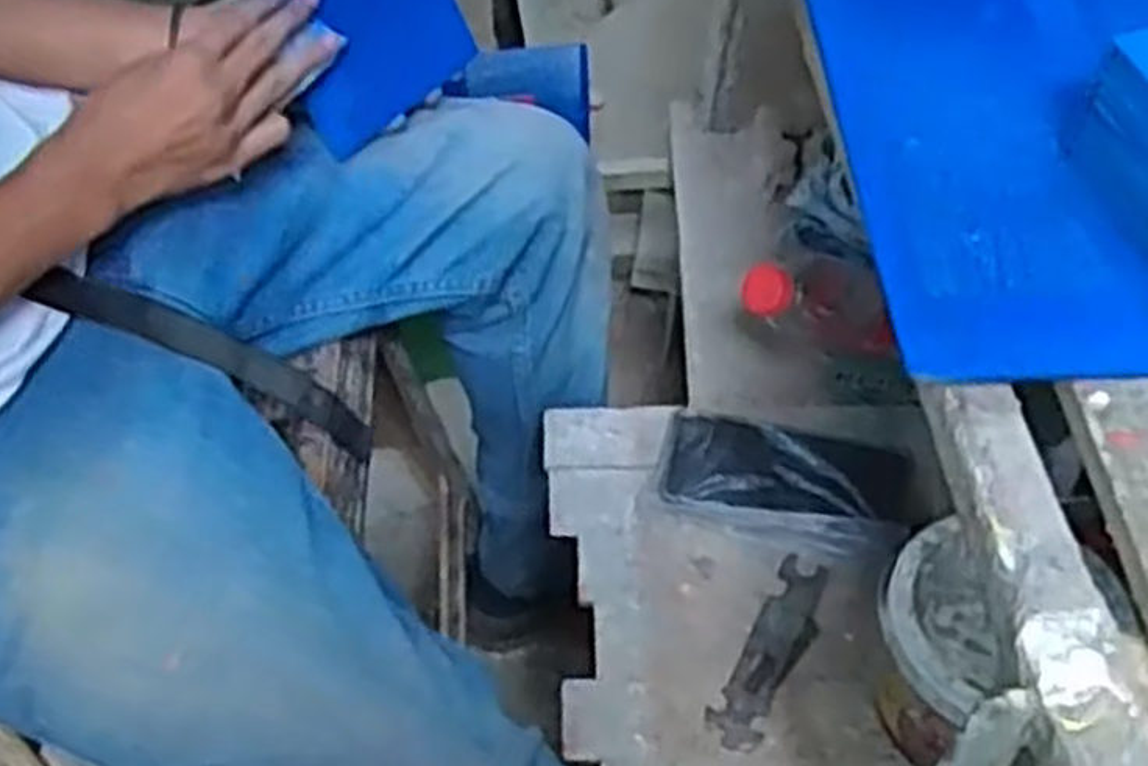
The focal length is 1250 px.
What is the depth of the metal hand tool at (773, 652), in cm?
80.3
